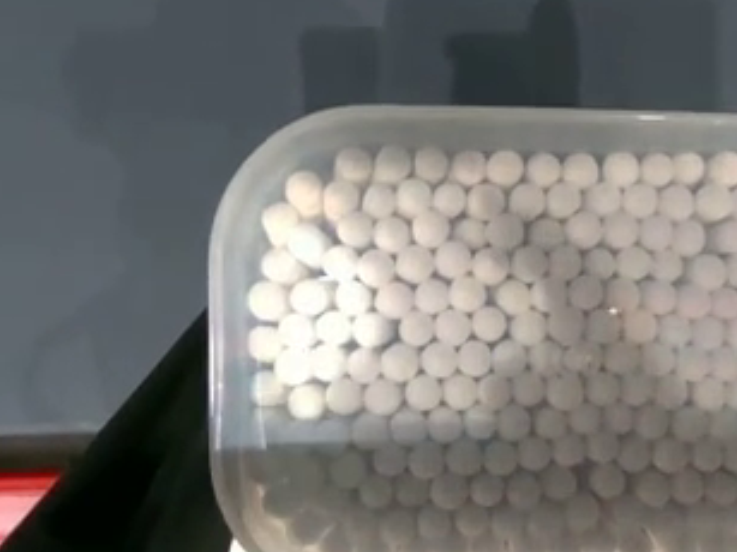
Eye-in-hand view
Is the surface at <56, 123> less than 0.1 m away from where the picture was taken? no
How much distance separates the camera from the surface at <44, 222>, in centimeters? 19.4 cm
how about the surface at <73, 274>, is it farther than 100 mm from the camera yes
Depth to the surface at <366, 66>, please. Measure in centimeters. 19.3 cm
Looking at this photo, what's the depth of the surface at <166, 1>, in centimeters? 20.0 cm
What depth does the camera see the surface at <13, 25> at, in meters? 0.203 m
